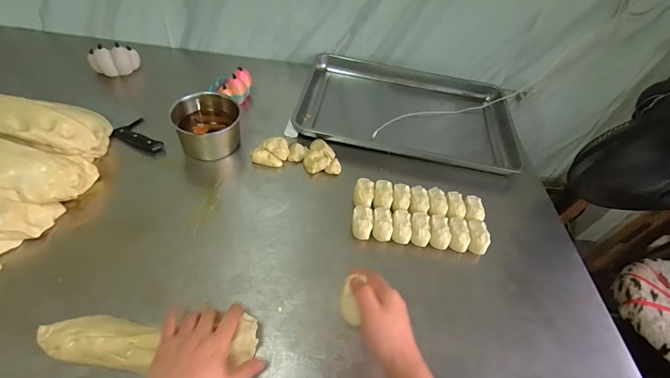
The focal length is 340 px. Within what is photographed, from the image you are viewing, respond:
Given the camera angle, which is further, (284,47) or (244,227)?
(284,47)

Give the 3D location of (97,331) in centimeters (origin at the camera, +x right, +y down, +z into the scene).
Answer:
(-35.1, 21.1, 50.2)

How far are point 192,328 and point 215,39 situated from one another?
0.99 metres

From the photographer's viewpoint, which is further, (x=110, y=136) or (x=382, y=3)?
(x=382, y=3)

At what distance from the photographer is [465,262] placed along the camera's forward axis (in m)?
0.71

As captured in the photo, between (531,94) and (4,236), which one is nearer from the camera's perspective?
(4,236)

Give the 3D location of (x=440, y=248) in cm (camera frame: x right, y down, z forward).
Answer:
(22.0, 12.3, 70.5)

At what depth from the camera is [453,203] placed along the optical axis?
754mm

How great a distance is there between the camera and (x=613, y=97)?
1158mm

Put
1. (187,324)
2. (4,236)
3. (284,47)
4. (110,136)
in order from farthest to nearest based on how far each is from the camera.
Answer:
(284,47) → (110,136) → (4,236) → (187,324)

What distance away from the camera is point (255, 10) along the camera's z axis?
1.06 metres

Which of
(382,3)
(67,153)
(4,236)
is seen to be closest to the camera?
(4,236)

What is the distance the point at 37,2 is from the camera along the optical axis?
1148 mm

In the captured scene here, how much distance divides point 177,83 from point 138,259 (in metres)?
0.76

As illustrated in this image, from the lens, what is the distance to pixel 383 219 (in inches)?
27.84

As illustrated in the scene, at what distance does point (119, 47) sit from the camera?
3.334 feet

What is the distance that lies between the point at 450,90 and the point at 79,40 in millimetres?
1376

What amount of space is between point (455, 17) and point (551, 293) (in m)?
0.81

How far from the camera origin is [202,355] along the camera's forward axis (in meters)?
0.45

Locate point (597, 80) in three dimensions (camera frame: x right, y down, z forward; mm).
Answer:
(862, -355, 1115)

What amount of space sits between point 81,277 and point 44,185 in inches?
8.30

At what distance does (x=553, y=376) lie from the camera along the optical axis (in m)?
0.56

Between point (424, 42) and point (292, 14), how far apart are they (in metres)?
0.42
